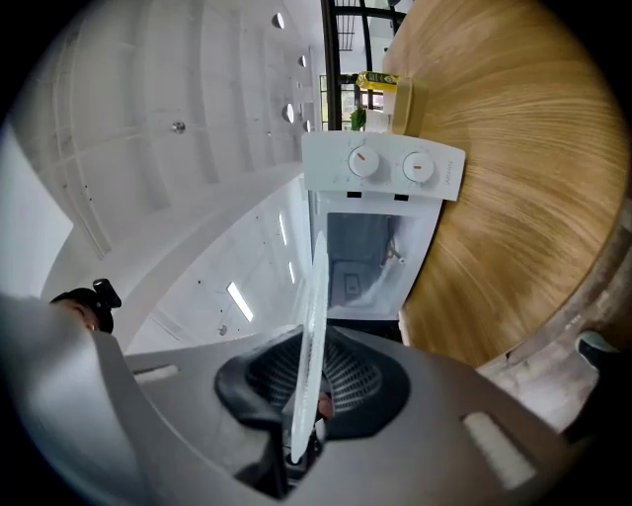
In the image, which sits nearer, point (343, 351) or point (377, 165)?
point (343, 351)

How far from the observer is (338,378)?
0.280 ft

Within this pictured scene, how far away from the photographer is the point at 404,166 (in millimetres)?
168

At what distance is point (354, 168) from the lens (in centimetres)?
17.5

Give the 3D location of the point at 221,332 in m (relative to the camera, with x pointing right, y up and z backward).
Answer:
(-1.905, -1.628, -2.476)

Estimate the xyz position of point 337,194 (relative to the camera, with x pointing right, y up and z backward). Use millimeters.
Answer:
(34, 93, -232)

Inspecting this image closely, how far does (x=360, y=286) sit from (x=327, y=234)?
31.3 cm

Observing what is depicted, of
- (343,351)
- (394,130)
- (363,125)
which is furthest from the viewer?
(363,125)

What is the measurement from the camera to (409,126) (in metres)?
0.262

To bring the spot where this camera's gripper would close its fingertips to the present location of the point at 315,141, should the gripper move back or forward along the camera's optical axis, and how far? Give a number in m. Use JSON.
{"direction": "forward", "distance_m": 0.062}

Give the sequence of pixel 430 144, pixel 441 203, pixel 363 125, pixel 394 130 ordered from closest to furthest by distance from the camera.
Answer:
1. pixel 430 144
2. pixel 441 203
3. pixel 394 130
4. pixel 363 125

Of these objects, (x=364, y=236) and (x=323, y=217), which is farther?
(x=364, y=236)

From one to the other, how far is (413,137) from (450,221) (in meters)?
0.160

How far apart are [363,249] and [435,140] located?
0.419 meters

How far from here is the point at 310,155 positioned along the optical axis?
7.07 inches

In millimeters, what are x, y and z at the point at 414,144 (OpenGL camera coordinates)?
(127, 139, -148)

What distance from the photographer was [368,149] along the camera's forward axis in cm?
15.9

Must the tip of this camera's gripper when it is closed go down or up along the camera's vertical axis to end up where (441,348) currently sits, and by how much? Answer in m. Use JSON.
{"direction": "down", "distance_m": 0.121}

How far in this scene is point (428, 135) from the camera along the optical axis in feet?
0.764

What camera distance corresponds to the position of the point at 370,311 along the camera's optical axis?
379mm

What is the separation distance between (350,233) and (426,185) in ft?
1.188

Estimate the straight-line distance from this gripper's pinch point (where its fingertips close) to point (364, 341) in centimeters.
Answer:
4.6

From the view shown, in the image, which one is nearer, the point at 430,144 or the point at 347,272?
the point at 430,144

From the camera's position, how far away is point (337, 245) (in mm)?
568

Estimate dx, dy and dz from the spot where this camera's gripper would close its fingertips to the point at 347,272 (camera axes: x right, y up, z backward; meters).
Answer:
(0.125, -0.027, -0.459)

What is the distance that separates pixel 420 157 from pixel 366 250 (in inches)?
17.14

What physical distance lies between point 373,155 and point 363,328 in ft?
1.263
